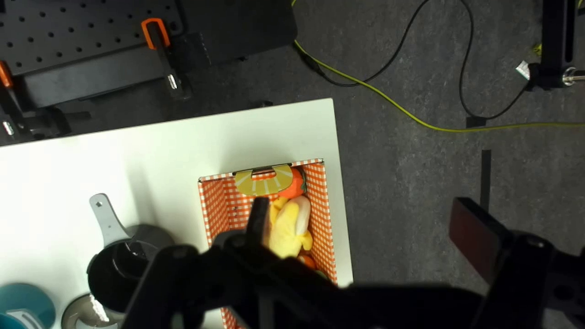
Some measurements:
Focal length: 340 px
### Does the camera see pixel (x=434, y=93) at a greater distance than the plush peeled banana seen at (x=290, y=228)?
Yes

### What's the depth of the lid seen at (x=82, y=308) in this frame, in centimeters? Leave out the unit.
55.1

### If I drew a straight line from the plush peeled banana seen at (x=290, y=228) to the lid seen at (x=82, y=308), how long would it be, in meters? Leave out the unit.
0.370

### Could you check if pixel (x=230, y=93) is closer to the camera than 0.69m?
No

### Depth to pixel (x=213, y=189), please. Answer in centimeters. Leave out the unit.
49.3

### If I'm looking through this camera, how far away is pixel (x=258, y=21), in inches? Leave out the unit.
20.0

